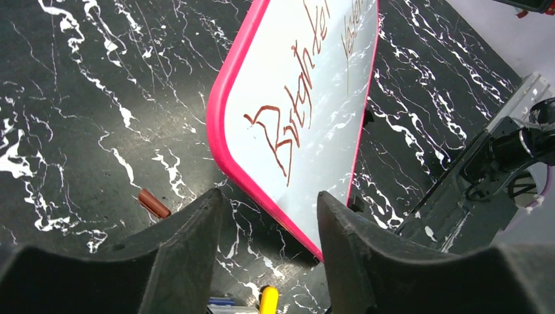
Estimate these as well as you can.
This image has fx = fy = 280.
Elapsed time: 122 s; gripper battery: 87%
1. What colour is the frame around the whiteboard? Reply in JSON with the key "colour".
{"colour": "pink"}
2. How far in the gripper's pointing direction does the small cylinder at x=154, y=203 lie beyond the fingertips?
84 mm
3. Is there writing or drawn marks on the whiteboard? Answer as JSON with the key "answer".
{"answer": "yes"}
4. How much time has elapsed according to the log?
The elapsed time is 122 s.
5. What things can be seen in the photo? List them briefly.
Whiteboard, marbled surface, small brown cylinder, yellow object, gripper fingers
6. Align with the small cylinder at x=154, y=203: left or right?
left
